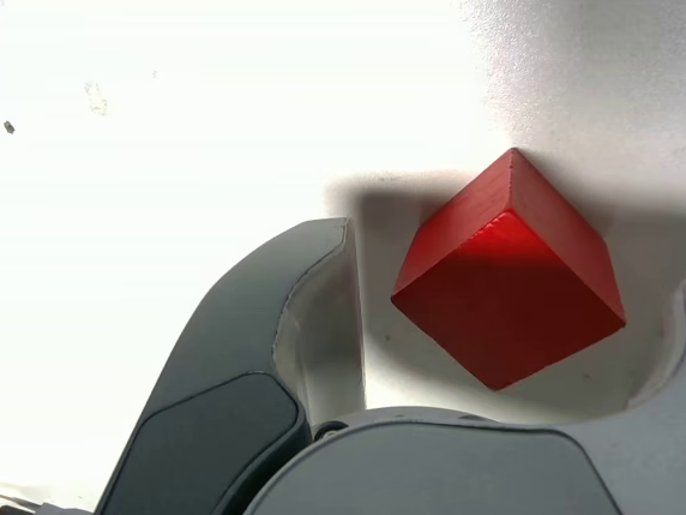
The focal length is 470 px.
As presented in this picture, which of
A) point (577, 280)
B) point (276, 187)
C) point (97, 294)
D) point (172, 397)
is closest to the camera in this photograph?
point (172, 397)

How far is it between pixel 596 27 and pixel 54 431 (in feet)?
1.238

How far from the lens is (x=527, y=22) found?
114mm

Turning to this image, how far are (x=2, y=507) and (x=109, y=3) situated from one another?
0.461 m

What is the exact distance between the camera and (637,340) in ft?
0.486

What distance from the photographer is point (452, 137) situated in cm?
13.4

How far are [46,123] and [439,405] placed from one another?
0.191 m

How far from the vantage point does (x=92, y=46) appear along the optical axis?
157mm

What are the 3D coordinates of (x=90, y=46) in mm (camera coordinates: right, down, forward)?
(-84, -70, 157)

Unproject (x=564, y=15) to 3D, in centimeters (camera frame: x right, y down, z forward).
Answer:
(5.3, -5.8, 11.1)

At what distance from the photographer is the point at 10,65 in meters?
0.171

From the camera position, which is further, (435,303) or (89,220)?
(89,220)

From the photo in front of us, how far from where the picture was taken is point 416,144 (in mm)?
139

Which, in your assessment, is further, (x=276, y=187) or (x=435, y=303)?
(x=276, y=187)

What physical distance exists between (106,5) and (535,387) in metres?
0.194

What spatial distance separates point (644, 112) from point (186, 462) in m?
0.128

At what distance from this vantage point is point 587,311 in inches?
4.25

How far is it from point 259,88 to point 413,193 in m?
0.058

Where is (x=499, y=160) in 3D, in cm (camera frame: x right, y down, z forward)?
(4.4, -2.7, 13.0)

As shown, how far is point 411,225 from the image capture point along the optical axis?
0.153 meters

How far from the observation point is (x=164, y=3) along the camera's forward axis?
5.56 inches

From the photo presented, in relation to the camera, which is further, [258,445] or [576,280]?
[576,280]

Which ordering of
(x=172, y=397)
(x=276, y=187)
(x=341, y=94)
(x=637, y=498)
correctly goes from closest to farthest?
(x=637, y=498), (x=172, y=397), (x=341, y=94), (x=276, y=187)
